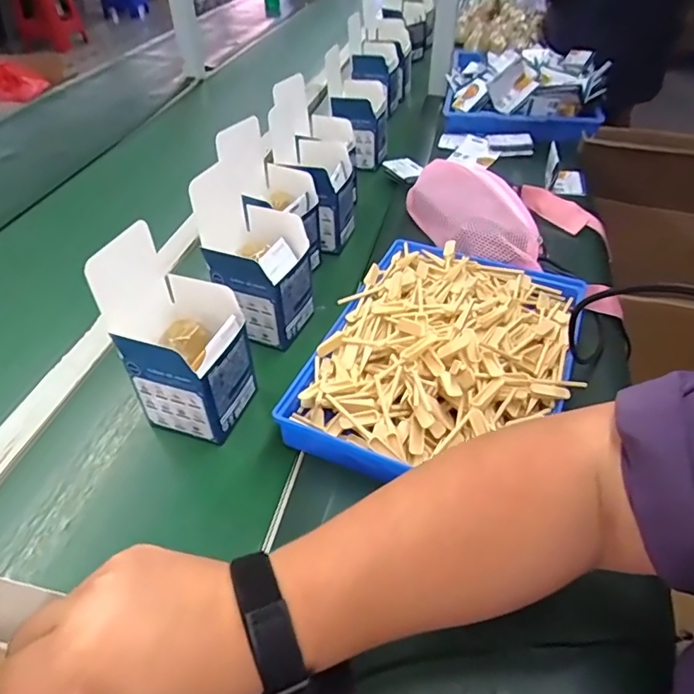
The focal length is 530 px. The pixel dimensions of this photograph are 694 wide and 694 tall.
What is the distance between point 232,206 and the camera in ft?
1.905

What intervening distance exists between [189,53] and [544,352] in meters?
1.144

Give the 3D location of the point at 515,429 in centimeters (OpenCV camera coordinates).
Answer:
(10.0, 4.9, 31.4)

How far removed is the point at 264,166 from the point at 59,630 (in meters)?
0.558

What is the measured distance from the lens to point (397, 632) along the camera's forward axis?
286 millimetres

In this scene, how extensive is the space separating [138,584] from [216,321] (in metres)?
0.292

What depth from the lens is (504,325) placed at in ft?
1.768

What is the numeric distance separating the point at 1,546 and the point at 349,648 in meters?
0.322

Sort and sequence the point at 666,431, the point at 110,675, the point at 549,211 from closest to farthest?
the point at 110,675, the point at 666,431, the point at 549,211

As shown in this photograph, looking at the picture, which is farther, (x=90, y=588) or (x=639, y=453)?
(x=639, y=453)

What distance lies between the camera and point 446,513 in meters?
0.293

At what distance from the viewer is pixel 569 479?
0.290 m

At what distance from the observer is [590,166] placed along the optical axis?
971 millimetres

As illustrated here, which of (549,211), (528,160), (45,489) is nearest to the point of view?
(45,489)

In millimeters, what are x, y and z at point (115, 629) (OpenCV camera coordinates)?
(-101, 123, 230)

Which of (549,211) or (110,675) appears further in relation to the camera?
(549,211)

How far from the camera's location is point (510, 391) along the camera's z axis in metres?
0.477

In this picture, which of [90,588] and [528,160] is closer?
[90,588]

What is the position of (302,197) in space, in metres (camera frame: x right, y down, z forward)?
(-0.055, -0.186, 0.656)

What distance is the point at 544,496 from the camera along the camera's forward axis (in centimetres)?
28.8

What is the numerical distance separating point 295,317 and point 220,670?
394 mm

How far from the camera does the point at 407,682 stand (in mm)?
358

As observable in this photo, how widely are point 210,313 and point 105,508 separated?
0.633 ft
